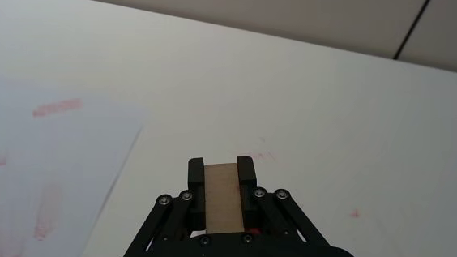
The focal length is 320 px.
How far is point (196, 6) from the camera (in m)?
0.425
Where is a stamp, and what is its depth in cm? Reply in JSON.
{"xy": [221, 197], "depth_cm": 15.0}
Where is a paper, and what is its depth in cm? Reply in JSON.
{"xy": [19, 167], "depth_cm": 24.3}
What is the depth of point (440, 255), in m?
0.232
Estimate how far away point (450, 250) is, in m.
0.235
